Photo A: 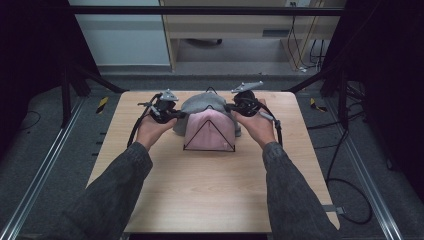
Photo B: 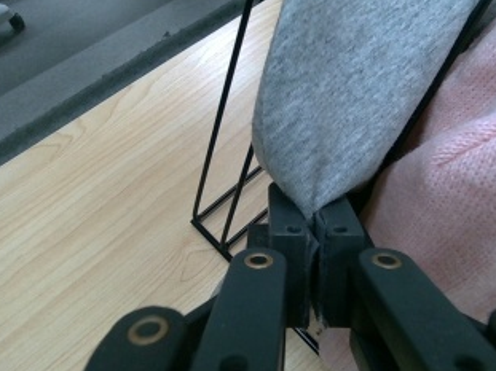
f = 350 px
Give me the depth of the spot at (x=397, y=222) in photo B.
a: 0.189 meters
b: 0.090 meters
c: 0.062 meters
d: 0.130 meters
b
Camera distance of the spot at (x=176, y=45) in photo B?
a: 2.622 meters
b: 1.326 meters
b
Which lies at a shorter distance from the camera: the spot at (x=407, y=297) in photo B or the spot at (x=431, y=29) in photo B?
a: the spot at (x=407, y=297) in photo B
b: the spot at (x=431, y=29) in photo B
a
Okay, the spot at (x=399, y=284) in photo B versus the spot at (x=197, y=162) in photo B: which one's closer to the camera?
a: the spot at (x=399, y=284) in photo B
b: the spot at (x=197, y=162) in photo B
a
